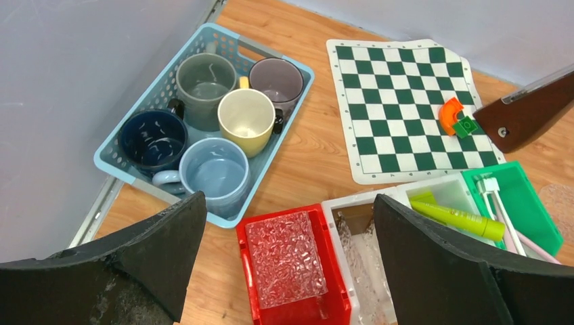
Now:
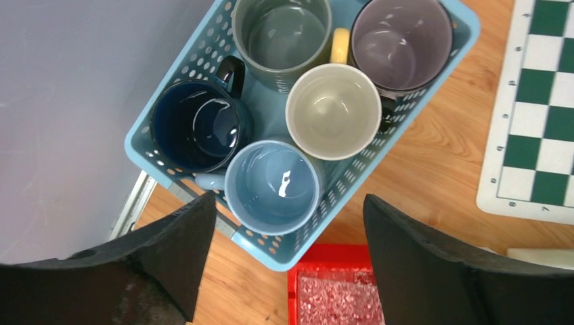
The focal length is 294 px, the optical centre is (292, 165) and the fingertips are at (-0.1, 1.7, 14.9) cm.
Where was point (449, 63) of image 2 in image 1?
[303, 89]
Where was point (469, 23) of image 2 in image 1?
[309, 72]
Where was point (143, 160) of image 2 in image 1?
[109, 167]
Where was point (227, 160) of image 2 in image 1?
[179, 155]
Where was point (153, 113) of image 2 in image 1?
[122, 129]
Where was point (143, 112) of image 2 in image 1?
[112, 133]
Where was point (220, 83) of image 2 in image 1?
[170, 111]
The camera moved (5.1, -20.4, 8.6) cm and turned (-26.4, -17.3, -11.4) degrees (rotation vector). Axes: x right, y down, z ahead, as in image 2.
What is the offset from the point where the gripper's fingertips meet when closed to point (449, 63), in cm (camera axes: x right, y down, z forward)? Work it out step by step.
Match in image 1: (303, 89)
Lens distortion: small
Without the rotation = (303, 89) rotated by (26.4, 17.3, 11.4) degrees = (453, -88)
Shift in y = -88 - 63 = -151 px
Pixels from centre = -88 - 165 = -253 px
Depth = (focal length * move down - pixels from centre * move ahead) / shift = (294 * (-20.4) - (-253) * 8.6) / (-151) = (-5997.6 - (-2175.8)) / (-151) = -3821.8 / (-151) = 25.3 cm
Right of the camera ≈ 13.7 cm
Down from the camera ≈ -8.9 cm
Offset = (right, down, depth) - fingertips = (13.7, -8.9, 25.3) - (-0.1, 1.7, 14.9) = (13.8, -10.6, 10.4) cm
If I closed now, would that point be between the fingertips? no
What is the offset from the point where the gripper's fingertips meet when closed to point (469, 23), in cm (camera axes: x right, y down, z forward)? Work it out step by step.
Match in image 1: (309, 72)
Lens distortion: small
Without the rotation = (309, 72) rotated by (26.4, 17.3, 11.4) degrees = (471, -119)
Shift in y = -119 - 23 = -142 px
Pixels from centre = -119 - 165 = -284 px
Depth = (focal length * move down - pixels from centre * move ahead) / shift = (294 * (-20.4) - (-284) * 8.6) / (-142) = (-5997.6 - (-2442.4)) / (-142) = -3555.2 / (-142) = 25.0 cm
Right of the camera ≈ 15.3 cm
Down from the camera ≈ -12.3 cm
Offset = (right, down, depth) - fingertips = (15.3, -12.3, 25.0) - (-0.1, 1.7, 14.9) = (15.4, -14.0, 10.1) cm
If I closed now, would that point be between the fingertips? no
